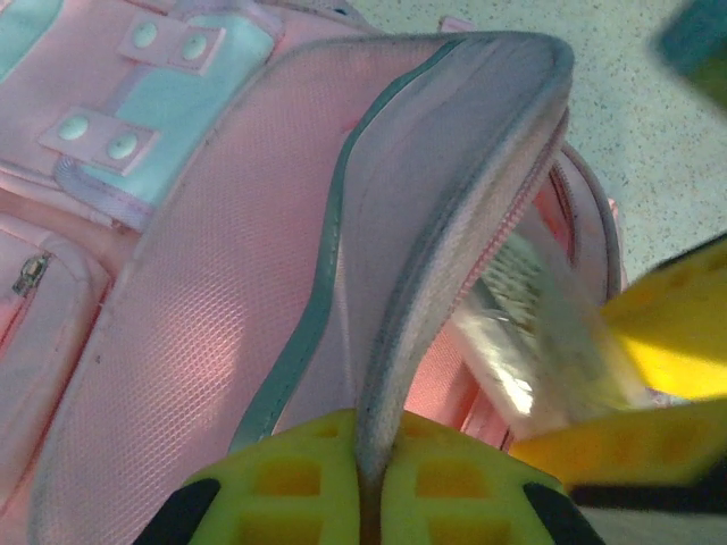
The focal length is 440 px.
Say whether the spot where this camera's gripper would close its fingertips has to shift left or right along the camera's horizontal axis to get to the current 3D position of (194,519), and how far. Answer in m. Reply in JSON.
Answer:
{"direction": "left", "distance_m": 0.022}

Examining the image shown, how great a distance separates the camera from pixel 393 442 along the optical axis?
2.89 inches

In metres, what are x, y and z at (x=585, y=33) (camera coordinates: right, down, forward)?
(0.196, -0.210, 0.385)

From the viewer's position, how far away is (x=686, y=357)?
125mm

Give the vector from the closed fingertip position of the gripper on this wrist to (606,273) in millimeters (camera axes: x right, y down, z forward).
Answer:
(79, -34, 52)

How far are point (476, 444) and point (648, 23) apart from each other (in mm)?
478

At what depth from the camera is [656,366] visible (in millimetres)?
132

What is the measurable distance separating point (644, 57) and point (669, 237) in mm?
171

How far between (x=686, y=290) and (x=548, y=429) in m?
0.05

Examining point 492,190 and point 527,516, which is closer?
point 527,516

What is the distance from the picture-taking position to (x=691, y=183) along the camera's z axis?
354mm

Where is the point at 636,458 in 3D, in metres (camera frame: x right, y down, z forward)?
(0.049, 0.033, 0.078)

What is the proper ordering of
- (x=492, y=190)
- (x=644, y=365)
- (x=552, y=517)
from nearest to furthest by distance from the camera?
(x=552, y=517) < (x=492, y=190) < (x=644, y=365)

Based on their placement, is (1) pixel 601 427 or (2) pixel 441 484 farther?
(1) pixel 601 427

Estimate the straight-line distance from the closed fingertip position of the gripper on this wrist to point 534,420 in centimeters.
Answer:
5.4

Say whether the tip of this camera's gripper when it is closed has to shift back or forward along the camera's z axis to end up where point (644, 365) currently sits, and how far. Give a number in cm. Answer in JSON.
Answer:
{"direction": "forward", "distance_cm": 4.1}

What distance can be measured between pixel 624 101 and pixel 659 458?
38.3cm

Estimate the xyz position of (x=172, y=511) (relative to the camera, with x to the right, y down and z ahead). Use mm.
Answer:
(-25, 31, 57)

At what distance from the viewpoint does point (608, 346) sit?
0.413 ft

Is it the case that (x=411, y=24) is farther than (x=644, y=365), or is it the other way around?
(x=411, y=24)

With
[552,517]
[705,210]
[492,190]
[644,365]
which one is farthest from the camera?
[705,210]

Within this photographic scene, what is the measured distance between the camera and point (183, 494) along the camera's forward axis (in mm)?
60

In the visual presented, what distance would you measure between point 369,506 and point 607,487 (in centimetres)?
4.3

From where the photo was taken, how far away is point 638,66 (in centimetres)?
38.2

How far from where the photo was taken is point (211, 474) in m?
0.07

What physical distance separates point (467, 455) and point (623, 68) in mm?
425

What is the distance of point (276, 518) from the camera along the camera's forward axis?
0.06 m
